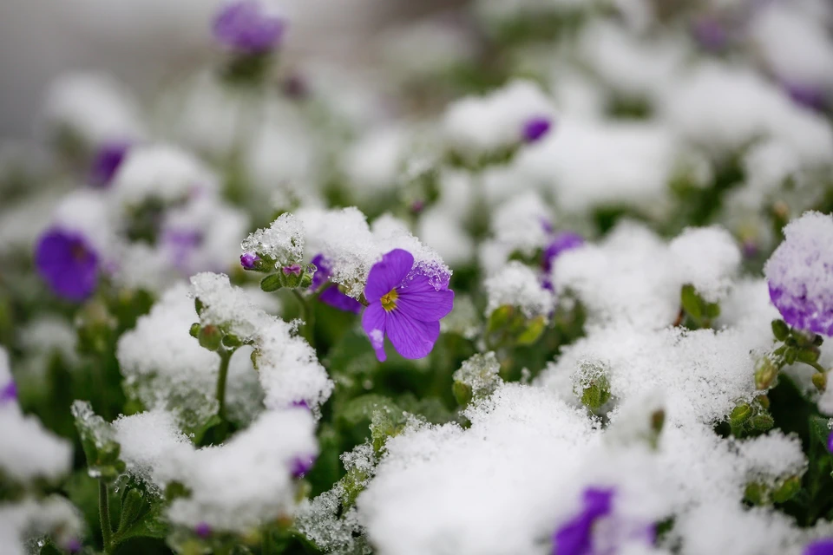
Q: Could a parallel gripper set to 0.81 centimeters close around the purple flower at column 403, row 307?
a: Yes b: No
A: b
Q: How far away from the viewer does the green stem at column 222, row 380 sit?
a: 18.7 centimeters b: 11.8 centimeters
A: a
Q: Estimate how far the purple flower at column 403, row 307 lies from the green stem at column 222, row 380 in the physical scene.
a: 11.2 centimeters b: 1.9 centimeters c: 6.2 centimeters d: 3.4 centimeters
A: d
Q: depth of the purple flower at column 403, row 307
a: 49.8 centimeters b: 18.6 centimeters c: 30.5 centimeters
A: b
